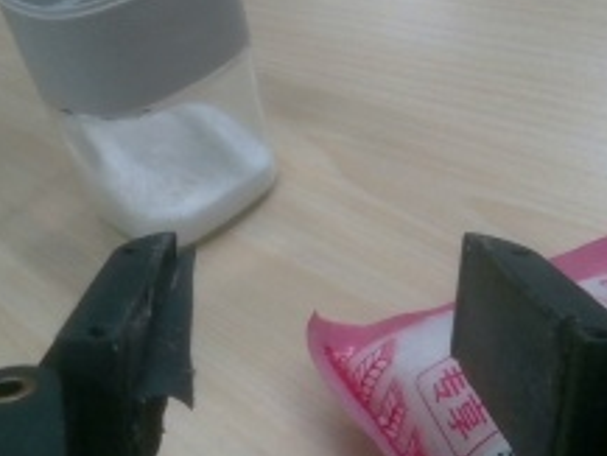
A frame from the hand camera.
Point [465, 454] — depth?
I'd estimate 13.5 centimetres.
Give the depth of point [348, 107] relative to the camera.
It's 30.9 centimetres away.
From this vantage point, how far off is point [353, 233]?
It's about 24.3 centimetres away.
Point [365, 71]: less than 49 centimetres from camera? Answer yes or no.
Yes
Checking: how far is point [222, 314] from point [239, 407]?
Looks like 3.9 centimetres.
